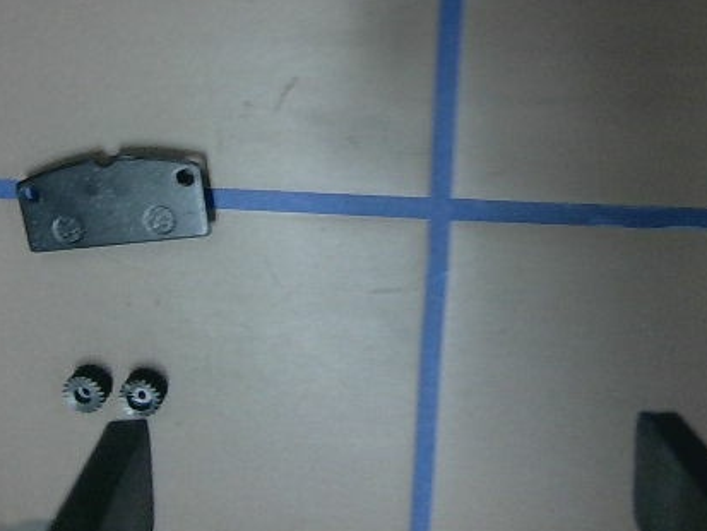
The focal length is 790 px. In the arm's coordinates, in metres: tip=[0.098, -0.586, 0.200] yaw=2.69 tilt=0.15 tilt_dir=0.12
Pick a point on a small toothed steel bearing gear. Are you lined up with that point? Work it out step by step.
Small toothed steel bearing gear: pixel (88, 386)
Where the gripper would land: (413, 190)
Error right in the picture ≈ -0.159 m
Error up in the picture ≈ -0.101 m
Picture right, in the arm's axes = (cos(yaw), sin(yaw)) = (cos(2.69), sin(2.69)) = (-0.900, 0.436)
Picture up, in the arm's axes = (-sin(yaw), cos(yaw)) = (-0.436, -0.900)
Move = error right × picture right + error up × picture up = -0.159 × (-0.900, 0.436) + (-0.101) × (-0.436, -0.900) = (0.187, 0.022) m
Target = tip + move = (0.098, -0.586) + (0.187, 0.022) = (0.285, -0.564) m
Distance to move = √(0.187² + 0.022²) = 0.188 m
Lined up (within 0.02 m)? 0.188 ≥ 0.02, so no
